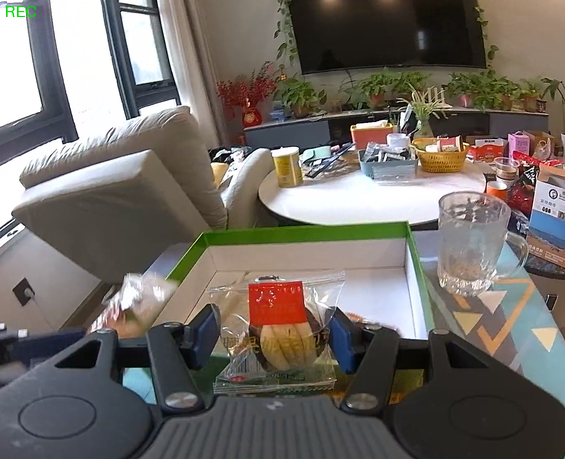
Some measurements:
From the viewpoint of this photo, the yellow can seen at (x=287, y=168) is 96cm away.
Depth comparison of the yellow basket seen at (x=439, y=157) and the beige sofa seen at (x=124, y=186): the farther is the yellow basket.
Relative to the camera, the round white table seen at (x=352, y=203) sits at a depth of 79cm.
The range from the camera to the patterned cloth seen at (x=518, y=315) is 26cm.
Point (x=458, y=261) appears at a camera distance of 29cm.
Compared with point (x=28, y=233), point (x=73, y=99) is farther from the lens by 34cm.
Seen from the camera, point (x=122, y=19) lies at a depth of 152cm.
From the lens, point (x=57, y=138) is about 113cm away.
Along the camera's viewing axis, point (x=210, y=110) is 225cm out.
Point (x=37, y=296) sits 93cm from the camera.
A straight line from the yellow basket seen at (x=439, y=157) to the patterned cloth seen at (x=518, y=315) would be 71cm long.
